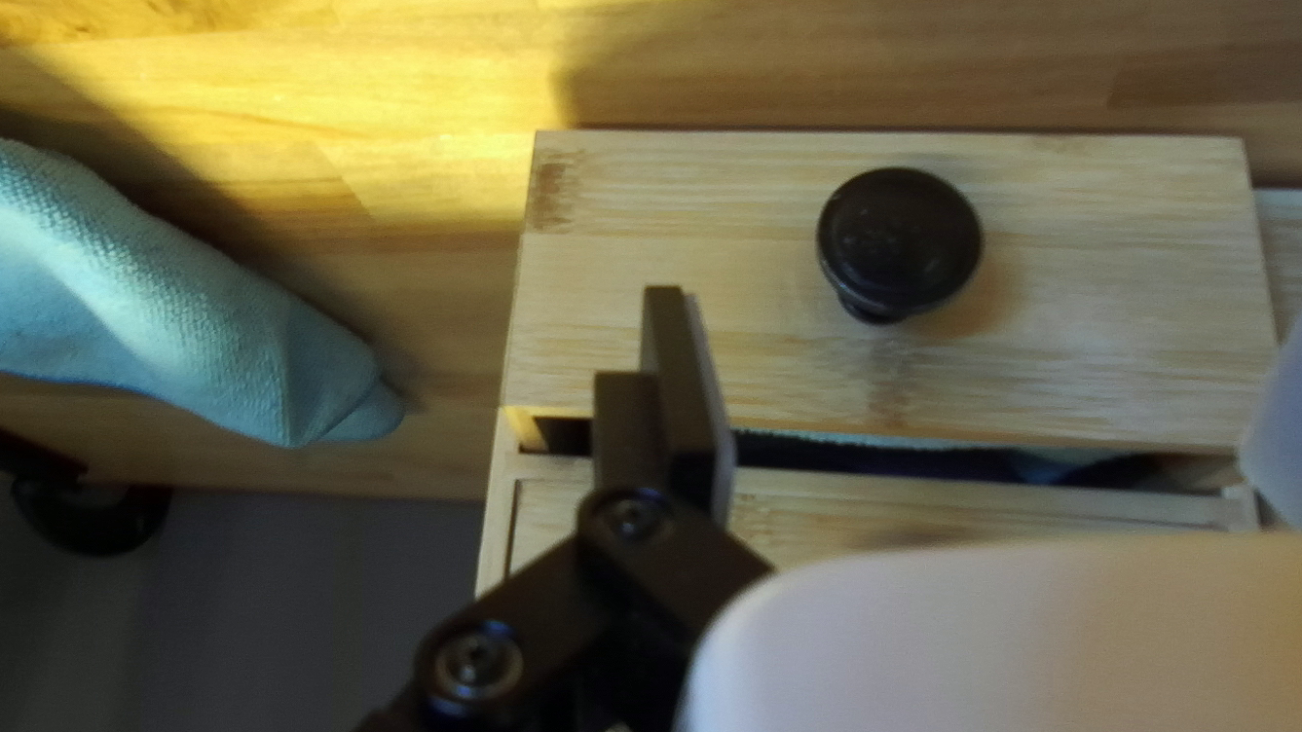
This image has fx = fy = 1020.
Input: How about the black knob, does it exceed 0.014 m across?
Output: Yes.
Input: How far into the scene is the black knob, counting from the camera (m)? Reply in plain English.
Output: Depth: 0.194 m.
